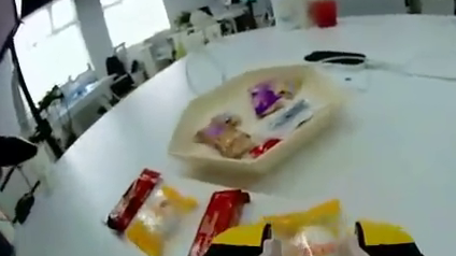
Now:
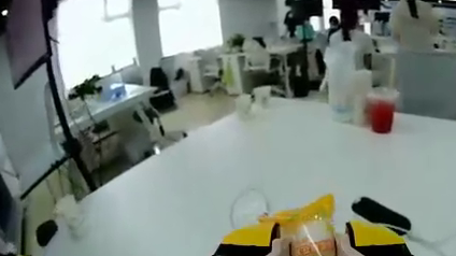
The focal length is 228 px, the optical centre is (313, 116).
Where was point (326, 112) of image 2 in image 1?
[274, 28]
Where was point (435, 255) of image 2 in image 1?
[399, 76]
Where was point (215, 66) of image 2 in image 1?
[167, 47]
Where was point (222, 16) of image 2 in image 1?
[165, 1]
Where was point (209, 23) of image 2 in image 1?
[153, 10]
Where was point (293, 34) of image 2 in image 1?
[237, 0]
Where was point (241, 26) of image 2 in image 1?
[185, 6]
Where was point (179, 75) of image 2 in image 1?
[134, 67]
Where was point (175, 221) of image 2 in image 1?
[139, 125]
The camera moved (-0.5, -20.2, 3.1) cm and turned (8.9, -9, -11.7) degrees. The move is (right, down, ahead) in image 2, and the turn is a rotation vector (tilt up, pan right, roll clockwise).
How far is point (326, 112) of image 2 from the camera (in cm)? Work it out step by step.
In image 1: (274, 28)
Lens distortion: too large to triangulate
Estimated depth ≈ 86.2 cm
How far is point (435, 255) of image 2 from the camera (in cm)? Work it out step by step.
In image 1: (399, 76)
Lens distortion: too large to triangulate
Estimated depth ≈ 27.3 cm
